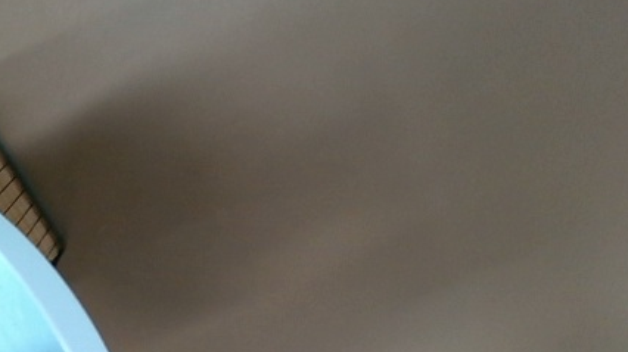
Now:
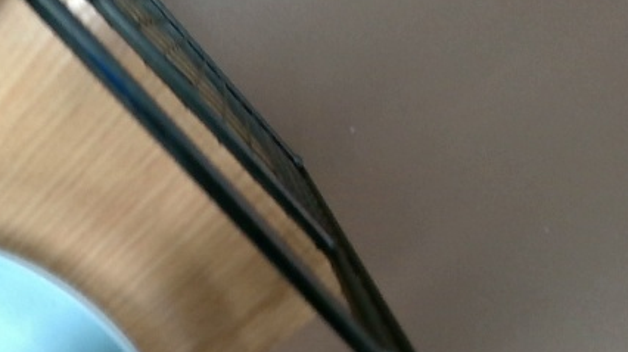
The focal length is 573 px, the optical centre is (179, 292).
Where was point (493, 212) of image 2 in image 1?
[182, 309]
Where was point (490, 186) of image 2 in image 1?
[182, 292]
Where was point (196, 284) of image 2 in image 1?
out of view
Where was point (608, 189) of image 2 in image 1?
[252, 314]
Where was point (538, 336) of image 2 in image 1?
out of view
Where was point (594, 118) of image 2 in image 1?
[248, 271]
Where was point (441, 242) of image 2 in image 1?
[148, 317]
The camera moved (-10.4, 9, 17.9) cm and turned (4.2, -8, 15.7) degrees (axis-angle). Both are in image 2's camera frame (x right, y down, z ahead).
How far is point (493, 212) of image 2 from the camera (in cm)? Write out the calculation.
Match in image 1: (182, 309)
Lens distortion: small
Corrected for the turn = (182, 309) rotated by (-4.2, 8, -15.7) degrees = (272, 339)
Shift in x = 272 - 493 = -221 px
Pixels from centre = 272 - 179 = 93 px
Depth = (focal length * move right - pixels from centre * move ahead) / shift = (573 * (-10.4) - 93 * 17.9) / (-221) = (-5959.2 - 1664.7) / (-221) = -7623.9 / (-221) = 34.5 cm
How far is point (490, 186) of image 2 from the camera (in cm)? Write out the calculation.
Match in image 1: (182, 292)
Lens distortion: small
Corrected for the turn = (182, 292) rotated by (-4.2, 8, -15.7) degrees = (267, 322)
Shift in x = 267 - 490 = -223 px
Pixels from centre = 267 - 179 = 88 px
Depth = (focal length * move right - pixels from centre * move ahead) / shift = (573 * (-10.4) - 88 * 17.9) / (-223) = (-5959.2 - 1575.2) / (-223) = -7534.4 / (-223) = 33.8 cm
